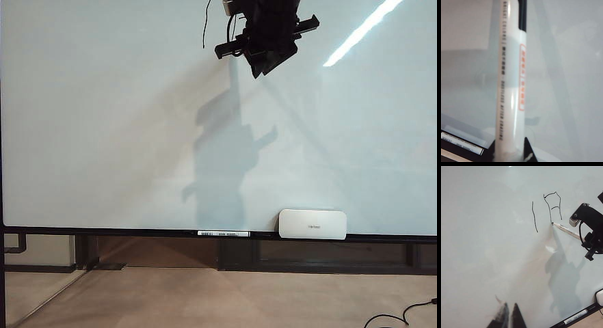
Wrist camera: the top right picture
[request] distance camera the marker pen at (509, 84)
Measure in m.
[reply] roughly 0.08 m
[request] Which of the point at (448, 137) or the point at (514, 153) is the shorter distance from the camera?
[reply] the point at (514, 153)
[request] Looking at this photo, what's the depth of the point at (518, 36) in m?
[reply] roughly 0.08 m
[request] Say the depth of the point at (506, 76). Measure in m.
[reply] roughly 0.08 m
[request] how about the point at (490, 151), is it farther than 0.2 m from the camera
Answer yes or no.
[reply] no
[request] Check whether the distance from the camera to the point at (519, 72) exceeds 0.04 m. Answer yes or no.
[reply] yes
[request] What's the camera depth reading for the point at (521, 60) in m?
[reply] roughly 0.08 m
